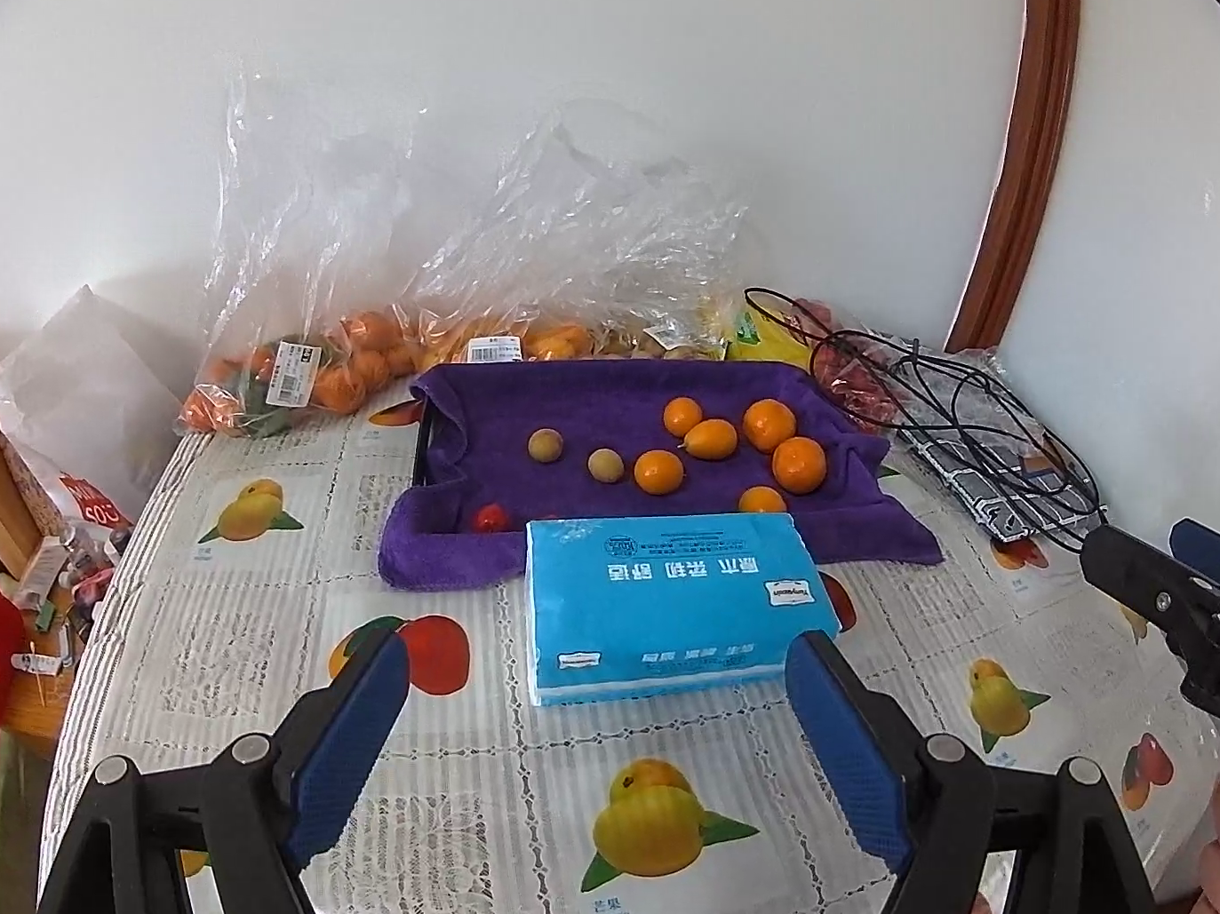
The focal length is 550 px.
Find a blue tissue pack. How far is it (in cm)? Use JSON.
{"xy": [678, 600], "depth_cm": 25.7}
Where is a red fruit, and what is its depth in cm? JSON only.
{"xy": [436, 644], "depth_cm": 29.4}
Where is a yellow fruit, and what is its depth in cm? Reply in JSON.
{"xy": [649, 833], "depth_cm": 22.1}
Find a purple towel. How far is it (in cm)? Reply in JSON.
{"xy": [594, 404], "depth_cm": 47.8}
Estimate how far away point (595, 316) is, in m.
0.481
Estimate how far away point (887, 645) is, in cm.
31.1
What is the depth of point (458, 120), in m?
0.412
